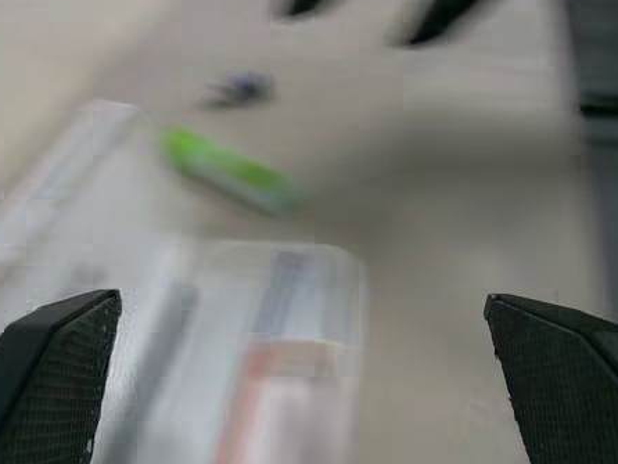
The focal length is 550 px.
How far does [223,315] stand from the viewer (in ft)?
0.90

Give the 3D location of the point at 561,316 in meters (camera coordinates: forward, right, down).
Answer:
(0.084, 0.038, 0.013)

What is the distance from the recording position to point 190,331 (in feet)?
0.88

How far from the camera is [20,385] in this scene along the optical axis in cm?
6.1

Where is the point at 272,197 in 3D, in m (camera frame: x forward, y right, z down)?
(0.347, -0.023, -0.022)

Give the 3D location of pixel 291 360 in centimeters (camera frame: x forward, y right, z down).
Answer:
(24.8, -0.8, 5.9)

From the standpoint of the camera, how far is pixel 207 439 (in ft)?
0.73

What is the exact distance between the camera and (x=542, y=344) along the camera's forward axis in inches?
3.34

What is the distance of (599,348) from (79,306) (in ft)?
0.24

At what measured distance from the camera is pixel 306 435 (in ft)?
0.72

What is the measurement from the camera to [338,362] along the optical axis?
0.25 m

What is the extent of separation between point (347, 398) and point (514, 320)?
0.15 m

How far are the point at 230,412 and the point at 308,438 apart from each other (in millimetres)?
36

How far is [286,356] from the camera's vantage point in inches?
9.80

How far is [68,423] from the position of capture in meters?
0.07
